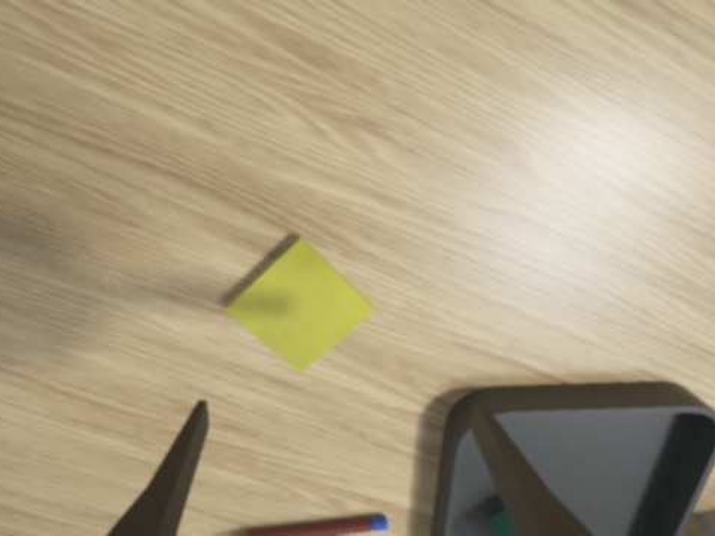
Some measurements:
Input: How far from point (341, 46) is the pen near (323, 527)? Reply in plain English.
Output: Looks like 27.6 centimetres.
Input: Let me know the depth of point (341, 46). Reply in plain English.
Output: About 17.0 centimetres from the camera.
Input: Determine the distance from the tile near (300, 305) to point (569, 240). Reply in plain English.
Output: roughly 13.6 centimetres
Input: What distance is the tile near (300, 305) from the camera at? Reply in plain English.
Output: I'd estimate 20.6 centimetres.
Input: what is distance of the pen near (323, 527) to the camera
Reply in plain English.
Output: The pen near (323, 527) sits about 26.9 centimetres away.
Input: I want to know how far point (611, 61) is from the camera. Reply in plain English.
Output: Approximately 18.7 centimetres.
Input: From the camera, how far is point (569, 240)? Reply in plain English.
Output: The depth is 21.7 centimetres.
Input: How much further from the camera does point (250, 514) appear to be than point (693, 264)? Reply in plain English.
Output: Roughly 3.6 centimetres.
